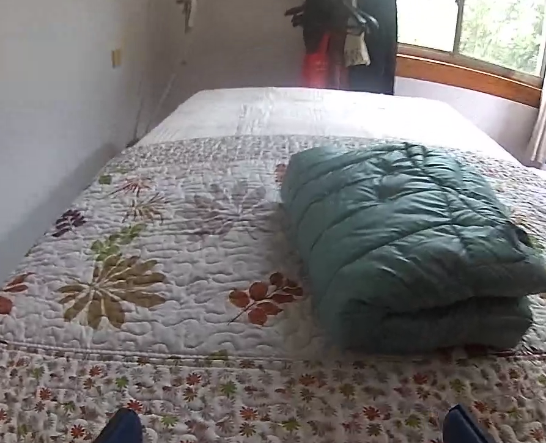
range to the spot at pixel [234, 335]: 13.7in
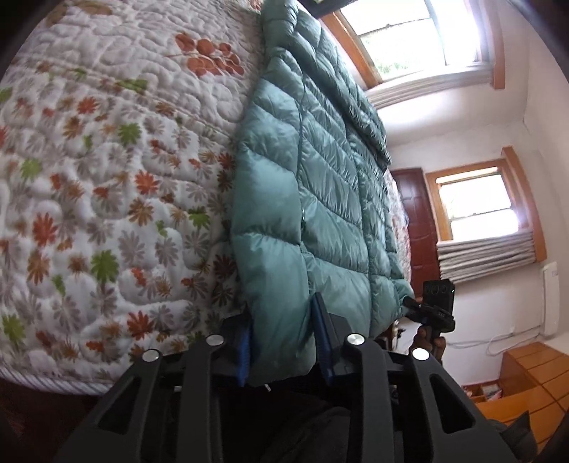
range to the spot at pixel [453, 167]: 86.1in
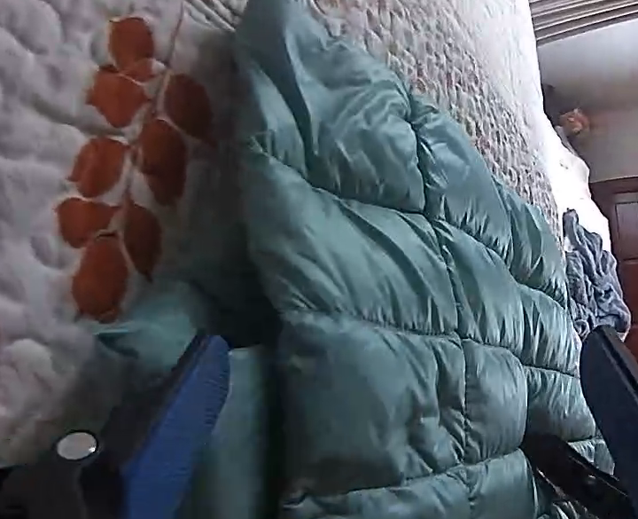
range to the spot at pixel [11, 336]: 6.8in
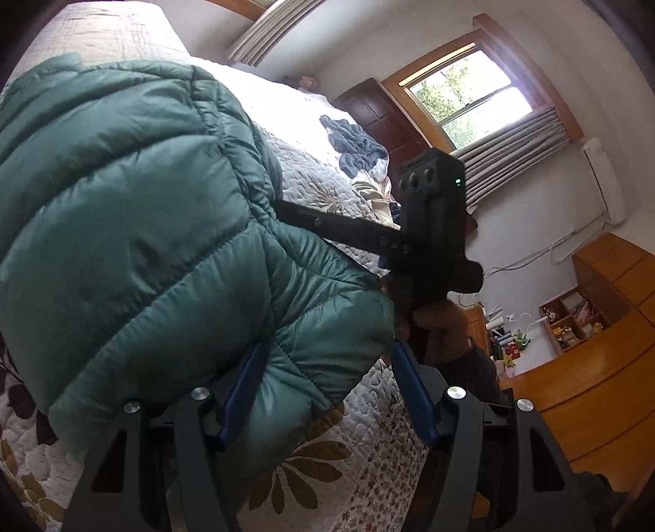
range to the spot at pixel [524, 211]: 67.1in
